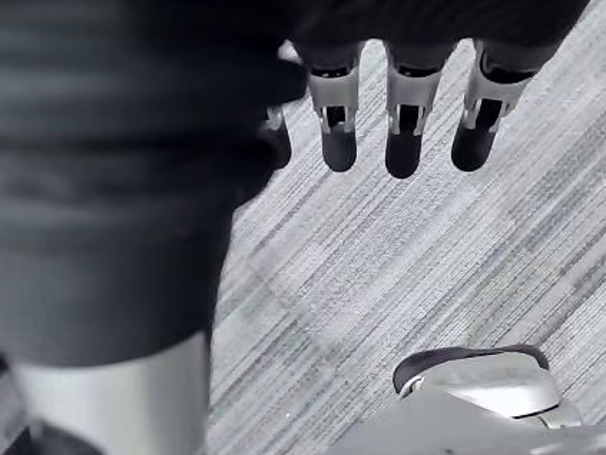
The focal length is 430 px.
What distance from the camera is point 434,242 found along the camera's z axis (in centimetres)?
56.9

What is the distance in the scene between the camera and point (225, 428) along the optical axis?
615 mm

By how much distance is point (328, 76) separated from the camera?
0.146 meters

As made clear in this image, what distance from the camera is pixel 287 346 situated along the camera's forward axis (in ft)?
1.995

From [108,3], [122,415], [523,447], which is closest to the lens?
[108,3]

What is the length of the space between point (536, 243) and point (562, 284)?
0.186 feet

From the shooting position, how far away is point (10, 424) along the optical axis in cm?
80.2

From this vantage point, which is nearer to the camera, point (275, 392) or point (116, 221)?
point (116, 221)

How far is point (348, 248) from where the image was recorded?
611mm

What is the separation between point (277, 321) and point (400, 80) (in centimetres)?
51.7

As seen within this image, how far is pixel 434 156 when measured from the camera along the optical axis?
0.601 m

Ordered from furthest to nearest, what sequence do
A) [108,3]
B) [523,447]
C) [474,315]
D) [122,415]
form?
[474,315] → [523,447] → [122,415] → [108,3]

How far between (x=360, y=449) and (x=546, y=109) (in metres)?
0.544

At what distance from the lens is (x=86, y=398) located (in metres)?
0.064

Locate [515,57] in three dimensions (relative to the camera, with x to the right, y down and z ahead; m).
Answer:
(0.055, -0.044, 0.110)

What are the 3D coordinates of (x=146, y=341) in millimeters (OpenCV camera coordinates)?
(-22, 16, 63)

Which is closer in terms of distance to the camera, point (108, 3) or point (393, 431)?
point (108, 3)

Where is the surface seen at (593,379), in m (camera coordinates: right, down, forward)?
(0.331, 0.174, 0.467)

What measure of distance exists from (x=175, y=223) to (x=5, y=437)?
97.8cm

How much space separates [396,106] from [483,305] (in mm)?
437

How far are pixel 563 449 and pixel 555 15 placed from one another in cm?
14.0

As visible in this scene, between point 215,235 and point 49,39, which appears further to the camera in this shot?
point 215,235

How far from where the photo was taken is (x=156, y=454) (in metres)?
0.070
